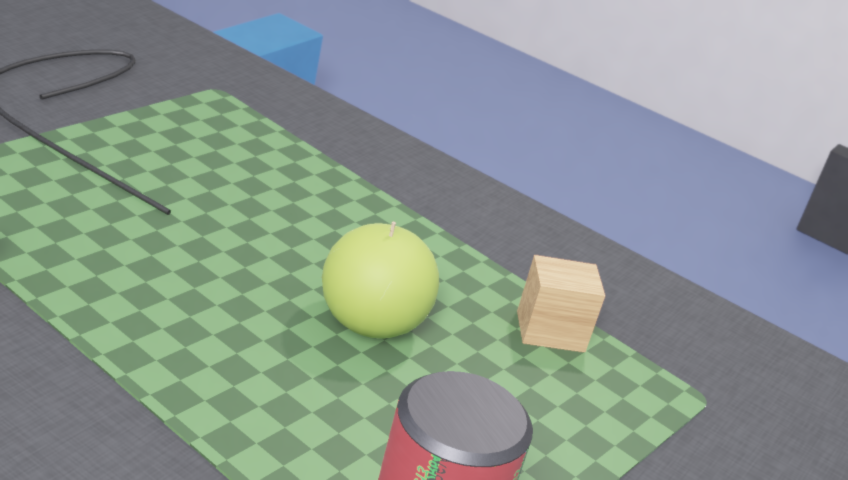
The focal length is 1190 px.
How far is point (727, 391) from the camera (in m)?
0.84
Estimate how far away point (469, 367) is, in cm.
79.4
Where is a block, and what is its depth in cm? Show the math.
Pixel: (560, 303)
Edges: (554, 347), (567, 260)
Size in pixels = √((567 − 554)² + (347 − 260)²) = 88 px
Physical size ≈ 6.2 cm
Depth = focal length × physical size / size in pixels = 1190 × 6.2 / 88 = 83.8 cm
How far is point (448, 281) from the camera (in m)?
0.88
